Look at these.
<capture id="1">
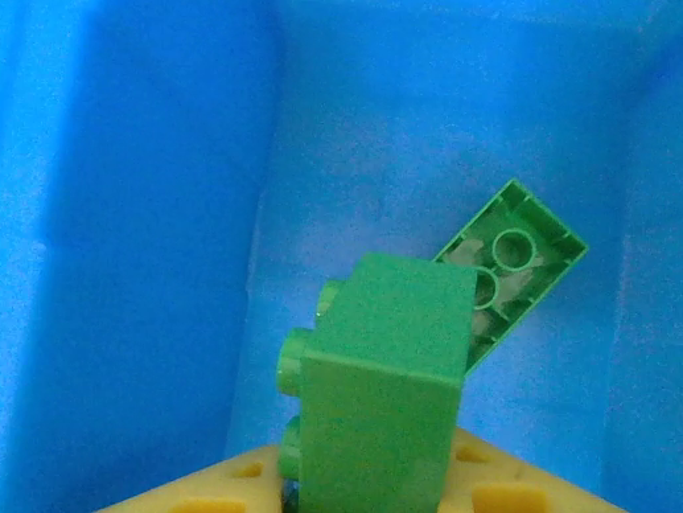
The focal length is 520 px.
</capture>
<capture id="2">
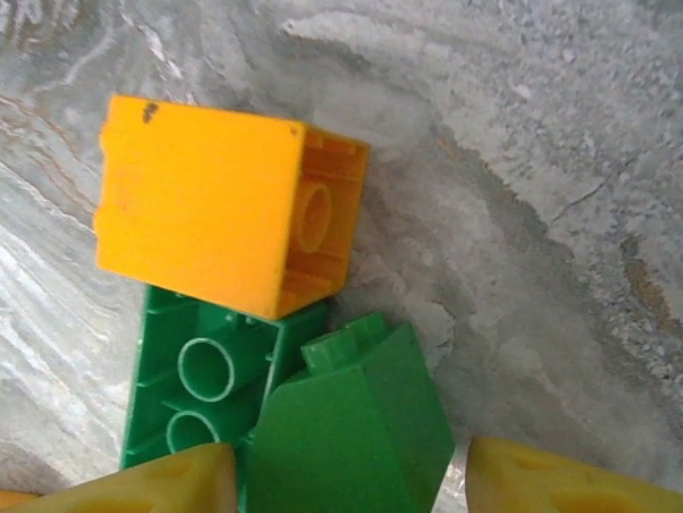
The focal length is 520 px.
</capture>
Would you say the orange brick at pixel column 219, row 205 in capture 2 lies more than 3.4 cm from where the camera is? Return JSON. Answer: {"value": true}
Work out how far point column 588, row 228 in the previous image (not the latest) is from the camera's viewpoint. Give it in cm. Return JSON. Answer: {"value_cm": 17.5}
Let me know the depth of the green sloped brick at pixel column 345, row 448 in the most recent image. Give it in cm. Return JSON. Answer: {"value_cm": 8.0}
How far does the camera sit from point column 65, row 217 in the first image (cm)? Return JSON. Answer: {"value_cm": 8.0}
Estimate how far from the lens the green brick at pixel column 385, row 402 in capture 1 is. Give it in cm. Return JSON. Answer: {"value_cm": 6.0}
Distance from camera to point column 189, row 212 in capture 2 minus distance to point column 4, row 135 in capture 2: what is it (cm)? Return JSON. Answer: {"value_cm": -5.8}
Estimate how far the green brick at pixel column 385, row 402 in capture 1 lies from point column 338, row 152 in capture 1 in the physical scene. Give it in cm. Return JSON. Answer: {"value_cm": 13.7}
